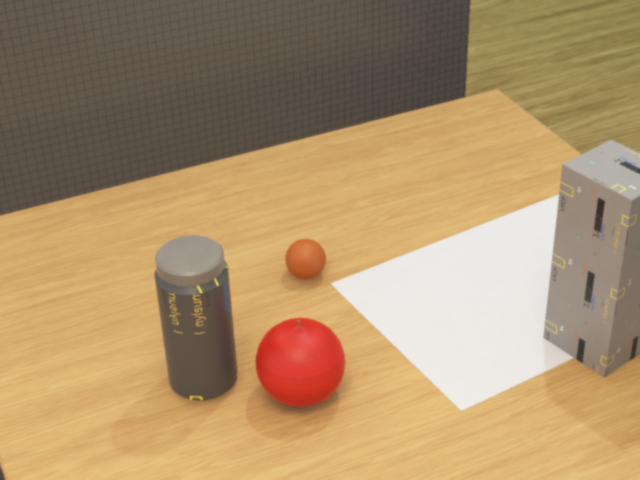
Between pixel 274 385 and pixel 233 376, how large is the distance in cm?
6.1

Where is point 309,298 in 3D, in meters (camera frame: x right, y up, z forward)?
(-0.011, -0.060, 1.177)

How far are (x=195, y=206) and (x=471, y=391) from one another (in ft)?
1.41

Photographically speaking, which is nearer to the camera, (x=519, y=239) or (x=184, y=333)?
(x=184, y=333)

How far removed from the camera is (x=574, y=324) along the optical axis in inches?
42.09

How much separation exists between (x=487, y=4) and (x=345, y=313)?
2.78 meters

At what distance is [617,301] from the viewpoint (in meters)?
1.01

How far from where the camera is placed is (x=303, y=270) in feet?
3.87

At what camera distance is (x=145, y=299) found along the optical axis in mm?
1183

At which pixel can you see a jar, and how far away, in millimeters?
(196, 317), 993 millimeters

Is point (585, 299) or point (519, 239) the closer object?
point (585, 299)

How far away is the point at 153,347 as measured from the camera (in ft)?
3.68

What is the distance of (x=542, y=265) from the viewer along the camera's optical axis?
3.974ft

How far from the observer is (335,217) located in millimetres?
1298

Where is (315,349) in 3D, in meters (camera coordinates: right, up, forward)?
(-0.004, -0.096, 1.006)

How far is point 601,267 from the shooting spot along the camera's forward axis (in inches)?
39.79

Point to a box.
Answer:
(597, 260)

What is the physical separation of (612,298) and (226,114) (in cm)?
65.1

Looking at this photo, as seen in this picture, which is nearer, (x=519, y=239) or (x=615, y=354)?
(x=615, y=354)
